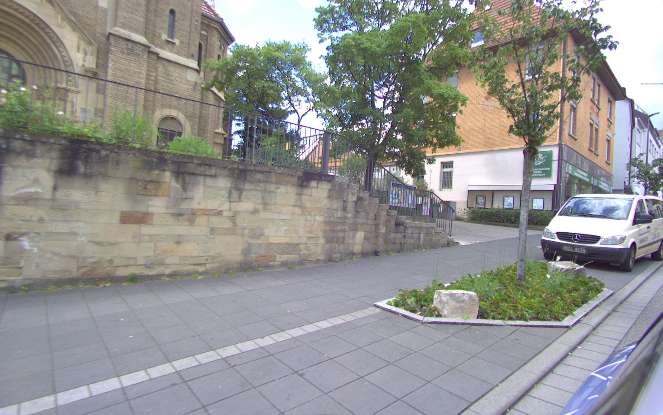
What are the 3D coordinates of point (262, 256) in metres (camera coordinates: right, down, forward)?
(-1.26, 0.99, 6.73)

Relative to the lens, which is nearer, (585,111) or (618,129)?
(585,111)

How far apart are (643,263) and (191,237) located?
1122cm

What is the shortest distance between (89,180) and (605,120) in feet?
103

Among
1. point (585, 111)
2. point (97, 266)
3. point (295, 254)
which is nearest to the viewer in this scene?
point (97, 266)

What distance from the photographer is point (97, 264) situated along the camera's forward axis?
17.3 feet

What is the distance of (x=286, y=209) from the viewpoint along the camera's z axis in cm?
704

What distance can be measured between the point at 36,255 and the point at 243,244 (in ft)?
9.94

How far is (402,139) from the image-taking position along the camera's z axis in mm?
15492

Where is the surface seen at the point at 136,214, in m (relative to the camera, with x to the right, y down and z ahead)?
(-3.09, 0.17, 5.56)

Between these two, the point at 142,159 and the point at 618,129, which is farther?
the point at 618,129

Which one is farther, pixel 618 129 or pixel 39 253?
pixel 618 129

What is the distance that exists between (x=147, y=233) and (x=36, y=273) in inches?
58.6

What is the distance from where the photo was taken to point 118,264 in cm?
544

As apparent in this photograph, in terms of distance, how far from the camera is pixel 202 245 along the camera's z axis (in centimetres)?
614

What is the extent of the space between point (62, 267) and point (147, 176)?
5.69ft

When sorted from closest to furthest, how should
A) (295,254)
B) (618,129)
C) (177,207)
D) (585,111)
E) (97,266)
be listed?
1. (97,266)
2. (177,207)
3. (295,254)
4. (585,111)
5. (618,129)

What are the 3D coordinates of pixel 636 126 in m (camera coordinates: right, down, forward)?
(32.71, -7.88, 36.26)

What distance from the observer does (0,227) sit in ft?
15.3

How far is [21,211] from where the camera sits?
4798 mm

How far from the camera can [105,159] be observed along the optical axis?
532 centimetres

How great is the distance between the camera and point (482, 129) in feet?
74.1

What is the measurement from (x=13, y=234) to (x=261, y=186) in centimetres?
371
